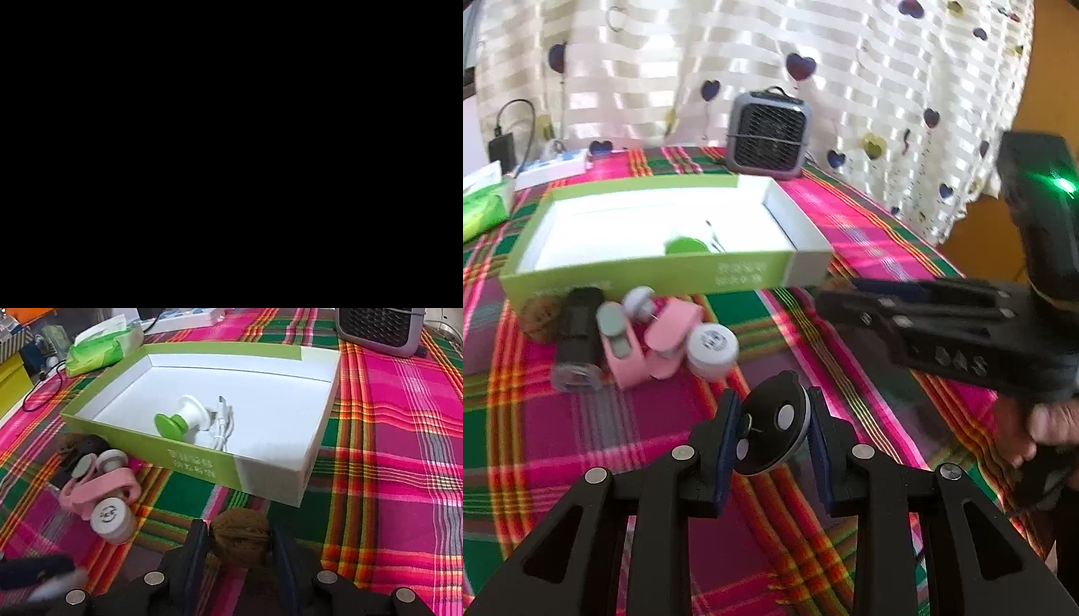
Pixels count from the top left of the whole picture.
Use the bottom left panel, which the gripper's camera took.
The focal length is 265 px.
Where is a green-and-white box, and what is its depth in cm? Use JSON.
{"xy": [273, 469], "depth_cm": 13.8}
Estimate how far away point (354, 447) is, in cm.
18.1
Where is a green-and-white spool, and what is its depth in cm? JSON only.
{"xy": [180, 418], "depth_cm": 19.1}
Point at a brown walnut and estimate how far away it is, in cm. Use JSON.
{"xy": [240, 539], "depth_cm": 11.1}
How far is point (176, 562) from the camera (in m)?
0.088
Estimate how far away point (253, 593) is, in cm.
12.5
